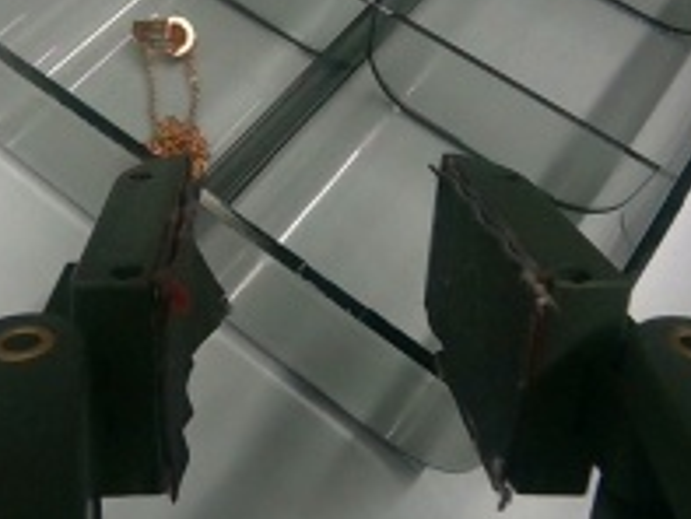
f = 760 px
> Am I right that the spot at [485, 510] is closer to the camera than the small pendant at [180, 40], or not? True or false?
true
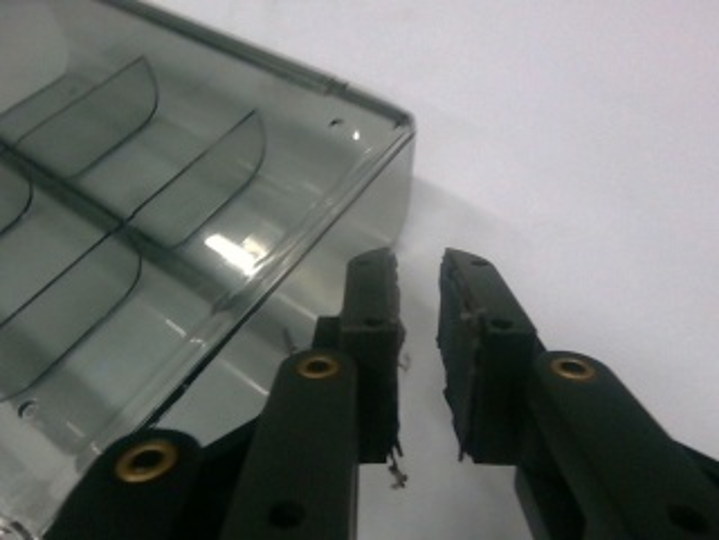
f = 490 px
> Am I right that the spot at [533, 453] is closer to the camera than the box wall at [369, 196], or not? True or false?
true
